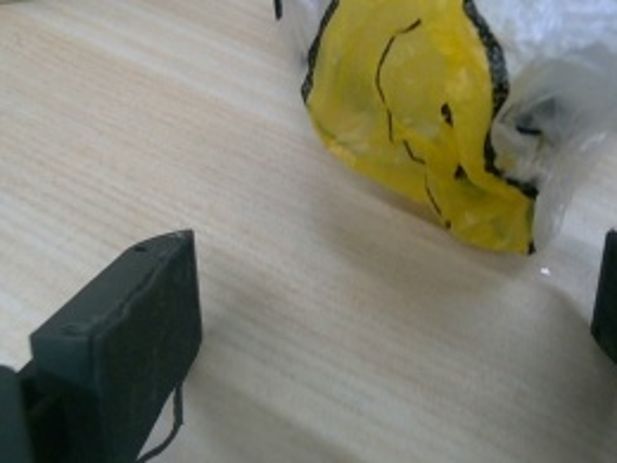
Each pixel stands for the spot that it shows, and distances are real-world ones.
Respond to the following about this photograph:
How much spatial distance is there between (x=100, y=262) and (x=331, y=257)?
5.0 cm

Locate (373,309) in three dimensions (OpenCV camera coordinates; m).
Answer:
(0.014, 0.016, 0.106)

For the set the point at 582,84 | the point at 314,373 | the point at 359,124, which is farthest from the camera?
the point at 314,373

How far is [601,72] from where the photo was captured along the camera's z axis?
5.6 centimetres

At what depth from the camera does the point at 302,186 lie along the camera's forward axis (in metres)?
0.120

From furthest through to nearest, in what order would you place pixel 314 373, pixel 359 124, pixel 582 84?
pixel 314 373 → pixel 359 124 → pixel 582 84

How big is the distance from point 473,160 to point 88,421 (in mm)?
58

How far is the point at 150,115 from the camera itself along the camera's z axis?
0.133 m

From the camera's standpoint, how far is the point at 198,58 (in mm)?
140

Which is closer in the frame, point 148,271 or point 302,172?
point 148,271

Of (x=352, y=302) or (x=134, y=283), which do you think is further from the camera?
(x=352, y=302)

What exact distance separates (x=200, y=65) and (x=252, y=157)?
0.034 metres

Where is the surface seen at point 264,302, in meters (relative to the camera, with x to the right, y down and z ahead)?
(-0.009, 0.015, 0.109)

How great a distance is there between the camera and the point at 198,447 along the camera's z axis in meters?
0.099

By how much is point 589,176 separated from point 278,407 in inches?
3.37

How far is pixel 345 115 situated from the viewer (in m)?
0.081

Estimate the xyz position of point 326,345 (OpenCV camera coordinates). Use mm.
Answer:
(4, 23, 104)

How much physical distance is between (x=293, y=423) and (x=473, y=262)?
4.9cm

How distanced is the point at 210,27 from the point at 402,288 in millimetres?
91

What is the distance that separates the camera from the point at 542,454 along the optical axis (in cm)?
9.2

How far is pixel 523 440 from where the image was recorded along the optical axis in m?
0.093

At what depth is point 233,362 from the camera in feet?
0.343

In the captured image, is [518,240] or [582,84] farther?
[518,240]
